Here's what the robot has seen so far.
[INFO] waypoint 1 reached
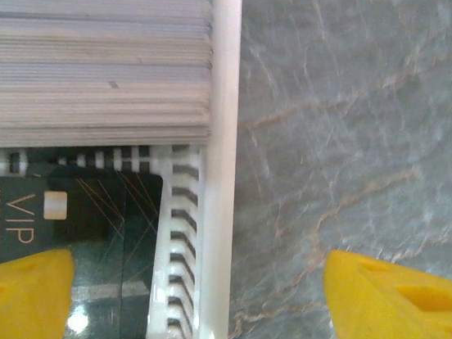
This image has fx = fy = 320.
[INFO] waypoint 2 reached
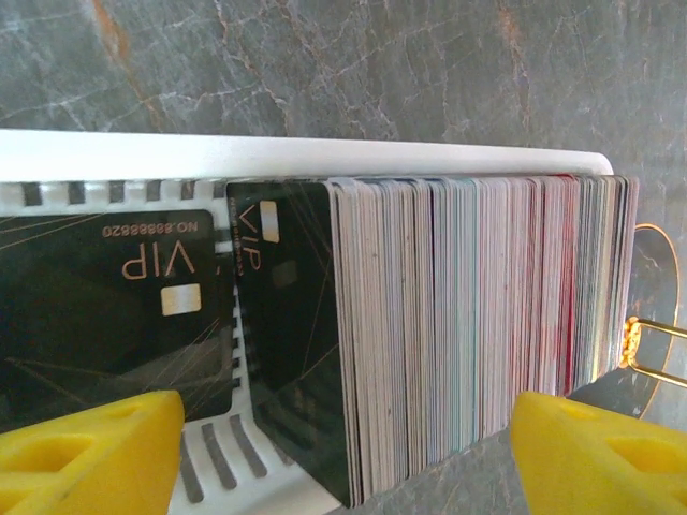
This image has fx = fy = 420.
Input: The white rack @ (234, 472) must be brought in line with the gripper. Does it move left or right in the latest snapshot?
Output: Right
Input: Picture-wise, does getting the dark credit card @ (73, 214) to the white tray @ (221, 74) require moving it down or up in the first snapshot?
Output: Up
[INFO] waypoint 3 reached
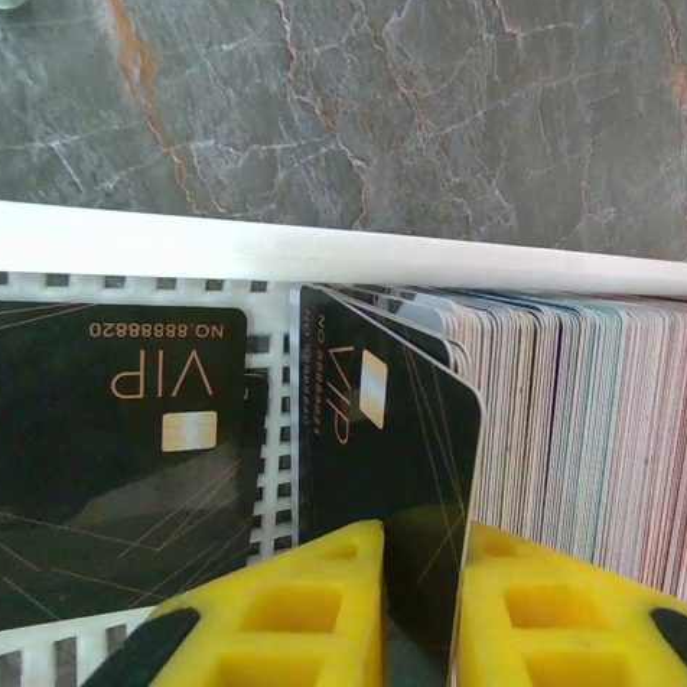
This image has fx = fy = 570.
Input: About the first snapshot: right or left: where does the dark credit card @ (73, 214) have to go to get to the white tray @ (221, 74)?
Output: Right
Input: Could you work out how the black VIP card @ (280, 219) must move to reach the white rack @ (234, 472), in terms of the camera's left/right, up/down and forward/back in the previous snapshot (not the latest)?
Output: 1.8 centimeters to the left, 7.6 centimeters down, 2.1 centimeters forward
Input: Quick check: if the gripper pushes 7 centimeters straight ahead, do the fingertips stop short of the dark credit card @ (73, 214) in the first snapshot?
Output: No
